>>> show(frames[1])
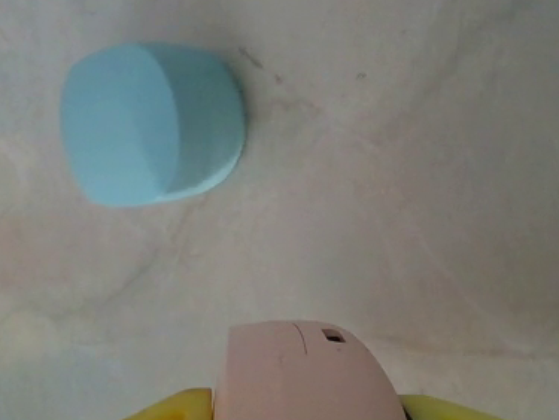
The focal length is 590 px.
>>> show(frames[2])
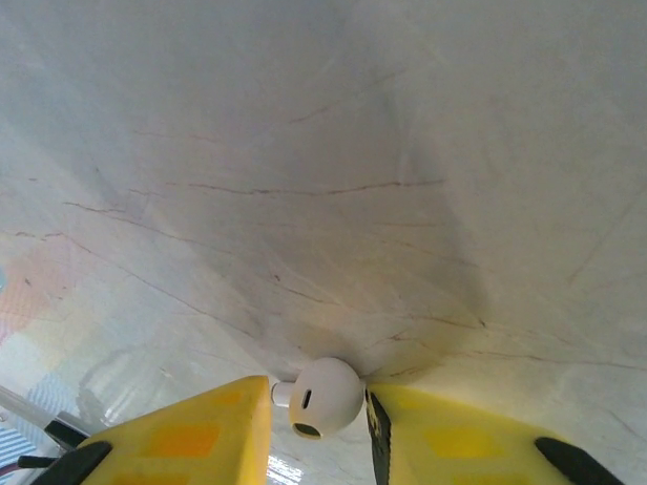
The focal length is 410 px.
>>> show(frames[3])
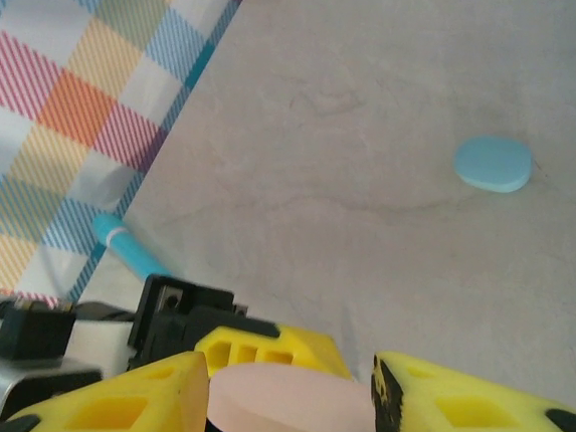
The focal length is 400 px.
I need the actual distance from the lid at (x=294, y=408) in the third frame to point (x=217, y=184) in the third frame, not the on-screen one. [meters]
0.464 m
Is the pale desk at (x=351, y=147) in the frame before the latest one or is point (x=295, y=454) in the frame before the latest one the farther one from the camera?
point (x=295, y=454) in the frame before the latest one
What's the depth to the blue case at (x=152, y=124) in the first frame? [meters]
0.139 m
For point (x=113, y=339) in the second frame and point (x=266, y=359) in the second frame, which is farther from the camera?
point (x=113, y=339) in the second frame
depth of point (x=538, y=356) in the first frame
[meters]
0.106 m
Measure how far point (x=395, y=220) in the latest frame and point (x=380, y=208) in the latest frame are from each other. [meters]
0.021 m
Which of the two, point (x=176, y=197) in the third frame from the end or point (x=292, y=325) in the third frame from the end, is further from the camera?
point (x=176, y=197) in the third frame from the end
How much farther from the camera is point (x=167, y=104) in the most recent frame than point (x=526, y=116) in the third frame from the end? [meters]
0.591 m
